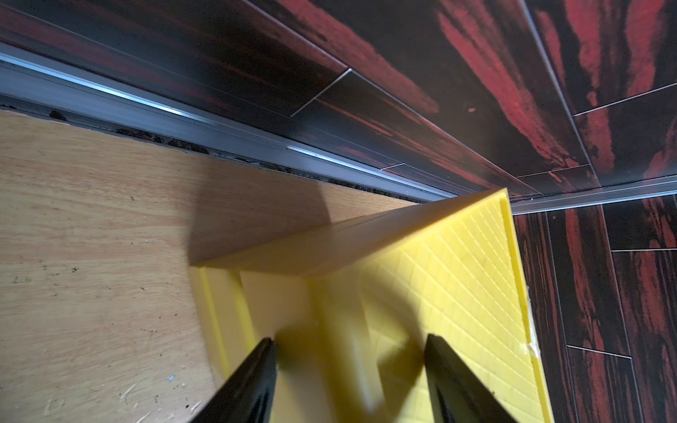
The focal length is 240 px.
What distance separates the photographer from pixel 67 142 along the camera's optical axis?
187mm

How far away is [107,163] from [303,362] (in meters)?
0.240

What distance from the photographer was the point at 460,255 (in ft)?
0.413

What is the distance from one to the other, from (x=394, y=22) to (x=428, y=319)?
16.6 centimetres

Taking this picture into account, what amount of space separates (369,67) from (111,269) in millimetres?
263

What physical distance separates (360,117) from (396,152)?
11.9cm

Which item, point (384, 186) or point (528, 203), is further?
point (528, 203)

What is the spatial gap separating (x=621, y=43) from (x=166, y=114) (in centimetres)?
38.7

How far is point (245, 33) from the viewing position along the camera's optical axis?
16.1 cm

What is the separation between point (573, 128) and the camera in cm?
29.5

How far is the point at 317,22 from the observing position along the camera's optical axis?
15.3 centimetres

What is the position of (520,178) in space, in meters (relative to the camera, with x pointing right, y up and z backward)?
(0.388, 0.075, -0.528)

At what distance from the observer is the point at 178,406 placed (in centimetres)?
21.1

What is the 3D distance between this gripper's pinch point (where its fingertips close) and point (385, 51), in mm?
184

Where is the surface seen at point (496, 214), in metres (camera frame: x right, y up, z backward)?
(0.106, 0.000, -0.169)

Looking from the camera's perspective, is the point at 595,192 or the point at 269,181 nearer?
the point at 269,181

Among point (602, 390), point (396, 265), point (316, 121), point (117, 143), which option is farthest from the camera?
point (602, 390)

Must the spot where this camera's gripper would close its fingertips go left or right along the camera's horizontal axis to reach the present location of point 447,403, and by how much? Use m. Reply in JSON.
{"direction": "right", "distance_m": 0.026}

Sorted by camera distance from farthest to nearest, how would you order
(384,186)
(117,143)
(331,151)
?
(384,186) > (331,151) > (117,143)

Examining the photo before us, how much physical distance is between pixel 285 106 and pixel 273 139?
71mm

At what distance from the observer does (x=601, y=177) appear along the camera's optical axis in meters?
0.532

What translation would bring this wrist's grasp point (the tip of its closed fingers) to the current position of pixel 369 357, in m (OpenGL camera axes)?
(0.007, 0.008, 0.020)

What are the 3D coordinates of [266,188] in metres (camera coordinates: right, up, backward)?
(-0.099, 0.030, -0.293)

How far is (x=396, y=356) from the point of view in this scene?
0.083 meters

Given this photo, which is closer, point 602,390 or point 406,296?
point 406,296

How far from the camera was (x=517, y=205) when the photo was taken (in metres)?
0.754

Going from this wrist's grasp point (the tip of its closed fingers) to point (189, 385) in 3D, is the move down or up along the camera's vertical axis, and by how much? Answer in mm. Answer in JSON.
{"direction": "down", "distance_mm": 98}
